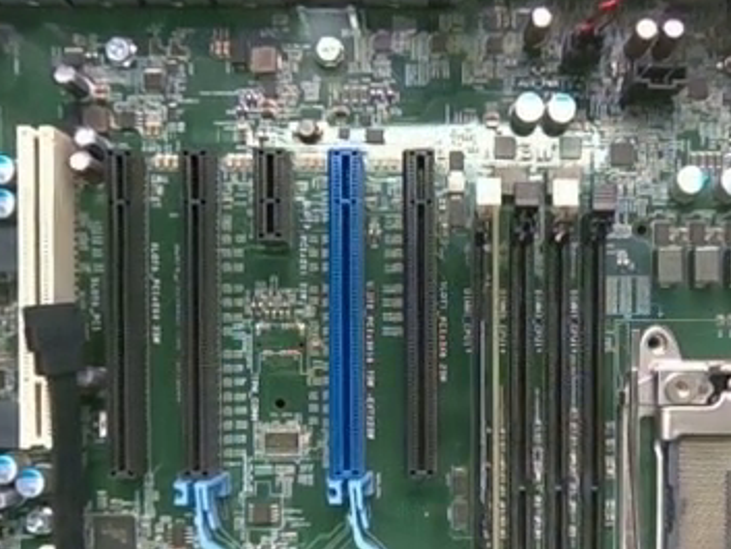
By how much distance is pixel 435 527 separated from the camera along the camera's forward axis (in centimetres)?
22.7

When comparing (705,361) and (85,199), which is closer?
(705,361)

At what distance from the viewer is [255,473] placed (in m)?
0.233

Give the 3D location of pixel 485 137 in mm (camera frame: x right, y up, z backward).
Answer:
(35, 39, -237)

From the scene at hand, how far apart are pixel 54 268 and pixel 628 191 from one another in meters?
0.160

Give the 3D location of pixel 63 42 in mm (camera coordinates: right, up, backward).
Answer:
(-85, 65, -250)

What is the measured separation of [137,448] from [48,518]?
0.110 feet

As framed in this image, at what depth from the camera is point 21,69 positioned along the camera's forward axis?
25.0 cm

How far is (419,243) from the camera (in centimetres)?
23.1

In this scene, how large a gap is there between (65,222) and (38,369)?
4.2 centimetres

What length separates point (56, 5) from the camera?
9.85 inches

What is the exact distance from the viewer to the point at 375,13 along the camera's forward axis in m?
0.243

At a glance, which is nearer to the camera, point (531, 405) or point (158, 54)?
point (531, 405)

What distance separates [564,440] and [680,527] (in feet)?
0.137

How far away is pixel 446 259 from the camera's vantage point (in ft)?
0.768

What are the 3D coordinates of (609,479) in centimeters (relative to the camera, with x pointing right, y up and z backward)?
(7.0, -5.8, -22.3)

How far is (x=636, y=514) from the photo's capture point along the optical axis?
21.5cm

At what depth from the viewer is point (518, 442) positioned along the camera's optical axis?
8.87 inches

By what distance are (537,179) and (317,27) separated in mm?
76

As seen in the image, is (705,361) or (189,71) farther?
(189,71)

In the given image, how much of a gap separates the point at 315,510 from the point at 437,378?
0.052m
